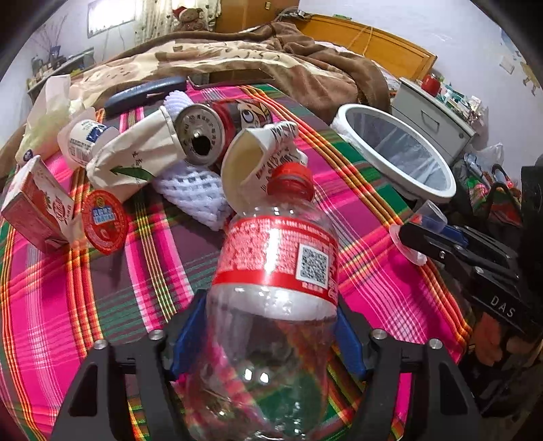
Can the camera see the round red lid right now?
Yes.

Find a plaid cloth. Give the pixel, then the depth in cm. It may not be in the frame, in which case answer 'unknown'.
102,288, 11 centimeters

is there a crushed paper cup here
Yes.

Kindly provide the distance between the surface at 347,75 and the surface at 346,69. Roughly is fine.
3 centimeters.

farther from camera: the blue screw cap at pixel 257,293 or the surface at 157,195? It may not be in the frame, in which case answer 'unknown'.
unknown

